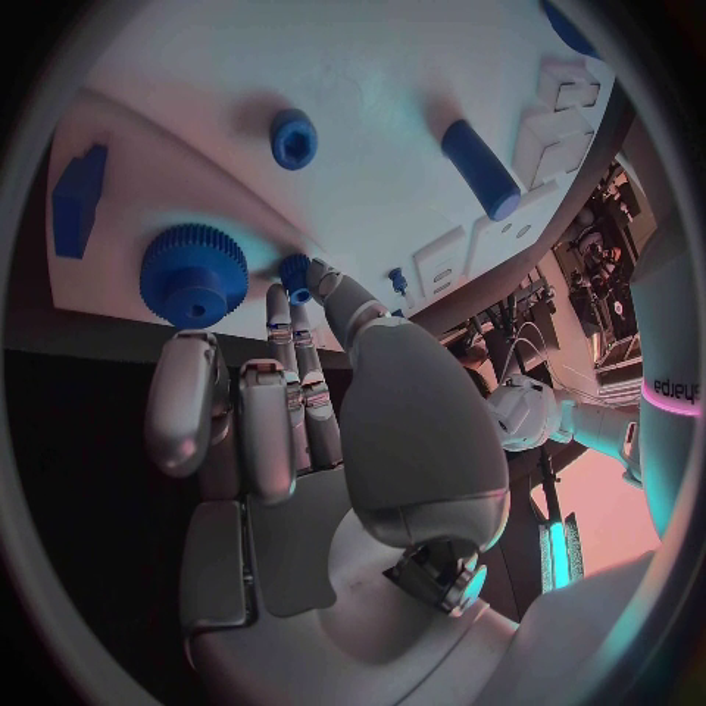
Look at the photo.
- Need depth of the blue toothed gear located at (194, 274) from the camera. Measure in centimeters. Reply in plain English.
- That's 7.6cm.
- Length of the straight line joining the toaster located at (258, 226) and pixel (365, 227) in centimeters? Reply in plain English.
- The camera can't see the toaster from here.
